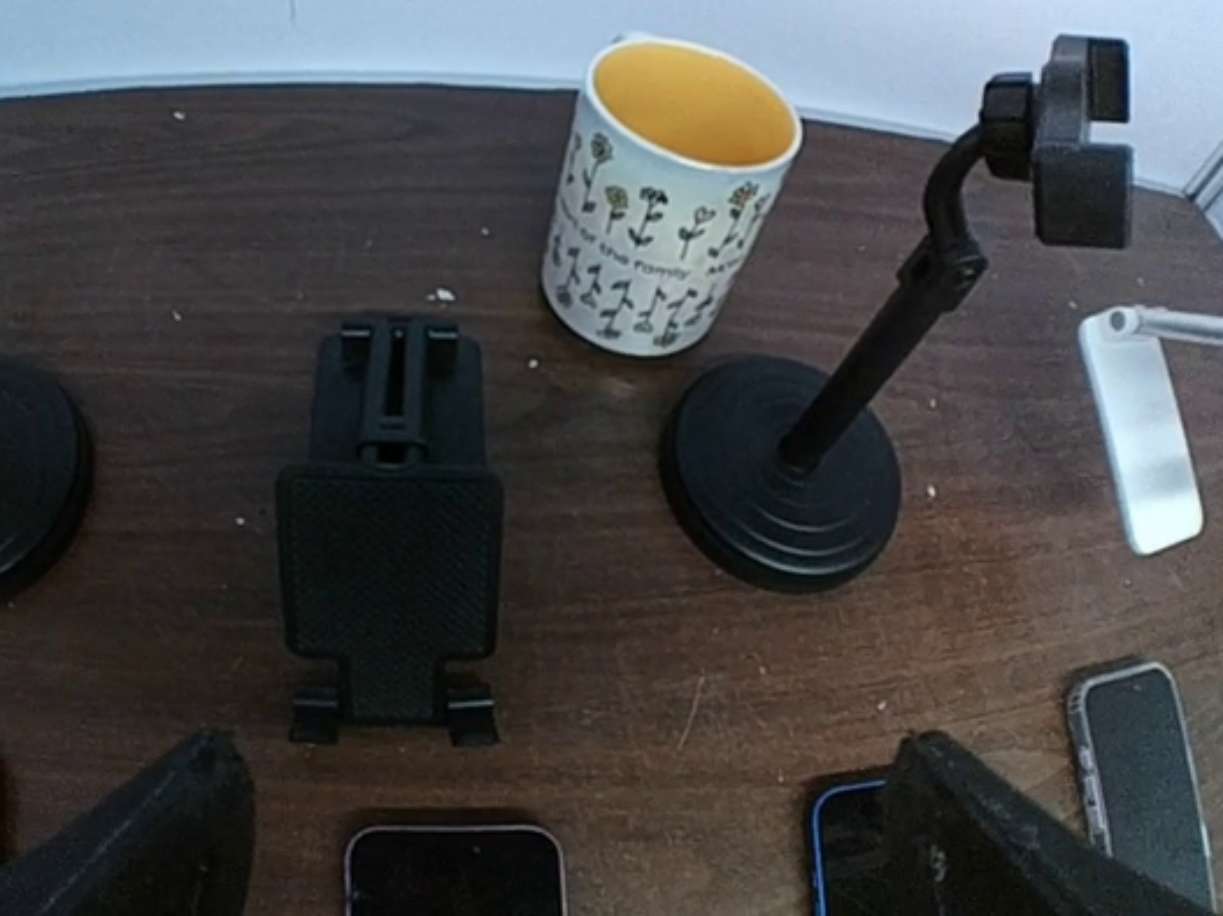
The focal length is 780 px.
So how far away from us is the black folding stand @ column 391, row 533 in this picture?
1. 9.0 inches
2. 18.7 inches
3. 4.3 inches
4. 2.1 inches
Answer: 1
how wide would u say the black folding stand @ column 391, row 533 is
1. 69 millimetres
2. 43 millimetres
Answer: 1
